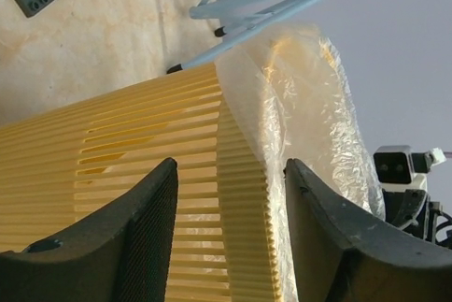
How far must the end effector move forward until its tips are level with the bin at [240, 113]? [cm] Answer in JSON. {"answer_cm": 2.2}
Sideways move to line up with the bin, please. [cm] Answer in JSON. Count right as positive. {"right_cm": 0.3}
